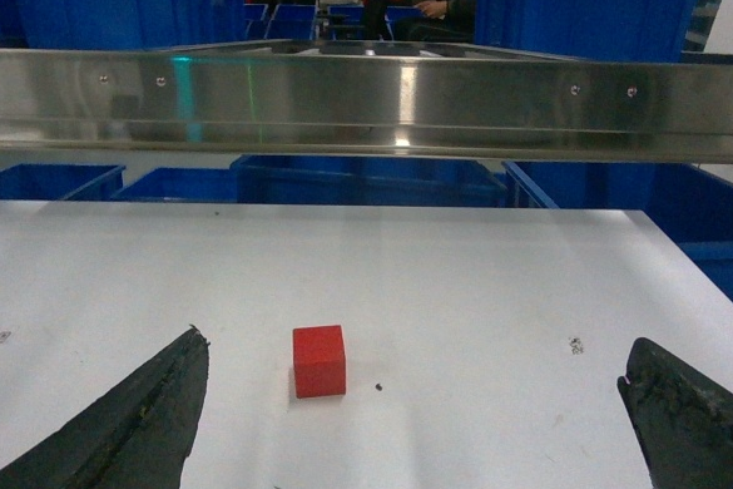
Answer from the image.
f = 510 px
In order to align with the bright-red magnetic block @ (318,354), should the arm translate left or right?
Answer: left
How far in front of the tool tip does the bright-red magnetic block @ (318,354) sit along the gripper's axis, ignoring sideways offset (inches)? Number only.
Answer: 7.1
